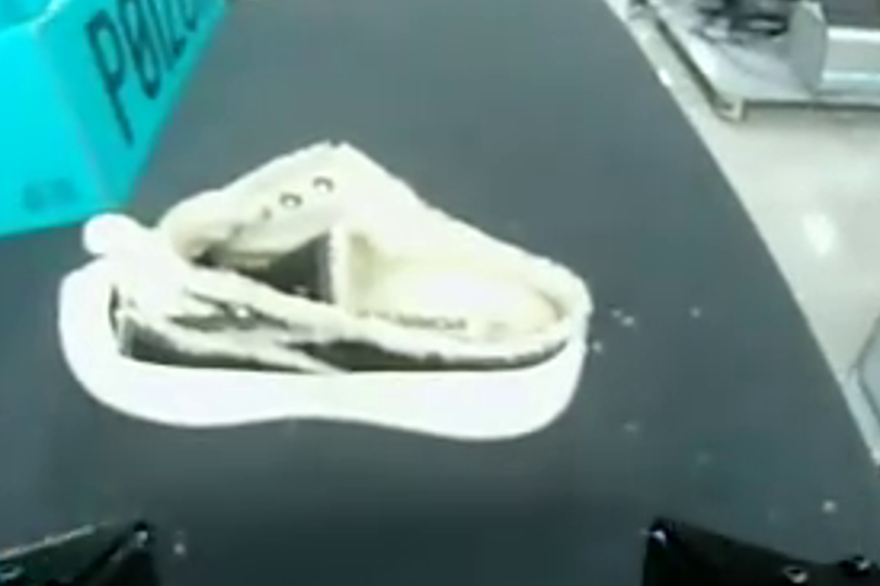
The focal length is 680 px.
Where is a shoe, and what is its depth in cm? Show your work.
Position in the image: (401, 325)
Edges: (318, 418), (331, 146)
Size in the image = sqrt((331 - 318)**2 + (418 - 146)**2) = 272 px
Real size ~ 12.3 cm
Depth = focal length * real size / size in the image = 680 * 12.3 / 272 = 30.8 cm
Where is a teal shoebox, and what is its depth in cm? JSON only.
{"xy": [4, 110], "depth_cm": 38.4}
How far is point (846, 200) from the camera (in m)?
1.437
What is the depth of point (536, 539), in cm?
26.0
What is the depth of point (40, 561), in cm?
7.8
